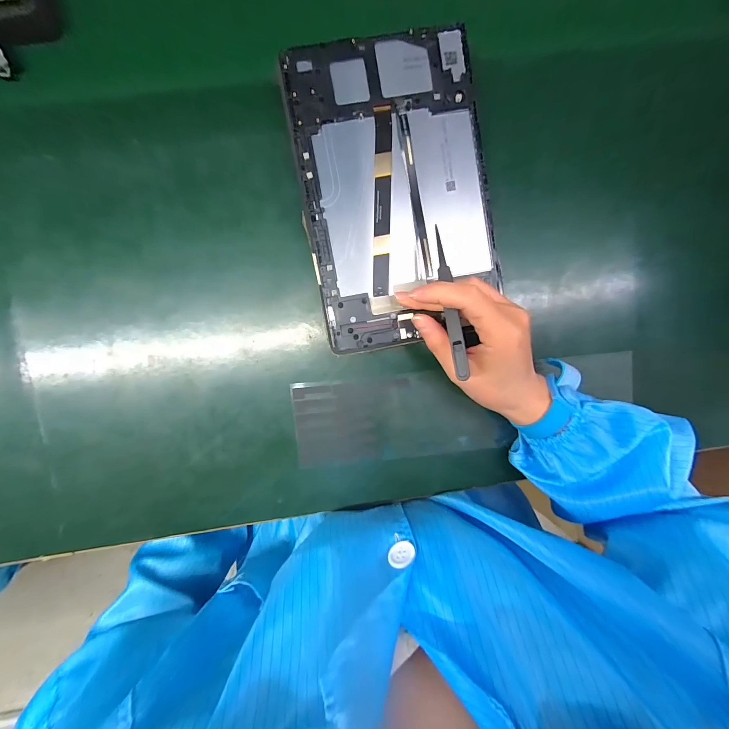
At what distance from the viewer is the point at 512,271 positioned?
31.5cm

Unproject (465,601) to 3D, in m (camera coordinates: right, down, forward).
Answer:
(0.063, 0.148, 0.204)

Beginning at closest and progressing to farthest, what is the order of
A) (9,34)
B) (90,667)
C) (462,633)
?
(462,633) → (90,667) → (9,34)

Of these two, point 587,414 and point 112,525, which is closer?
point 587,414

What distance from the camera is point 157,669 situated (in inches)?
7.64

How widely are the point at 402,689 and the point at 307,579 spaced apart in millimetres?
83

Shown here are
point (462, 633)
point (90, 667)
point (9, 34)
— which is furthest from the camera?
point (9, 34)

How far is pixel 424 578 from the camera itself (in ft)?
0.709

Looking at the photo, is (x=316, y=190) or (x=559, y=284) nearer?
(x=316, y=190)

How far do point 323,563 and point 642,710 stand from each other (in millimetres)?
179

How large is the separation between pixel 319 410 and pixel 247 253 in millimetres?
158

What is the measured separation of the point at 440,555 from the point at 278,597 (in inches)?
4.41

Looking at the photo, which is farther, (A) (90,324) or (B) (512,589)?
(A) (90,324)

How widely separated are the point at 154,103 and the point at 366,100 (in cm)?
19.2

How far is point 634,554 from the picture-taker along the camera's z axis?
22.9cm

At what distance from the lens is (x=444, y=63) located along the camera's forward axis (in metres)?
0.265

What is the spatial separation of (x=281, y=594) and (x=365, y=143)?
1.123 ft

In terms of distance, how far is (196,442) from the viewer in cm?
30.9

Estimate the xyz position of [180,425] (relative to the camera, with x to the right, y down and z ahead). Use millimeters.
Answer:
(-173, 58, 306)

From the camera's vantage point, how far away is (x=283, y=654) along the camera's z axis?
189mm

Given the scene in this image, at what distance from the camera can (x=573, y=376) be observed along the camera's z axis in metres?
0.274

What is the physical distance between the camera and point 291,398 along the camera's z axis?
12.08 inches

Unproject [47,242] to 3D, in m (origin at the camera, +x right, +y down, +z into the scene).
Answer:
(-0.278, -0.107, 0.287)
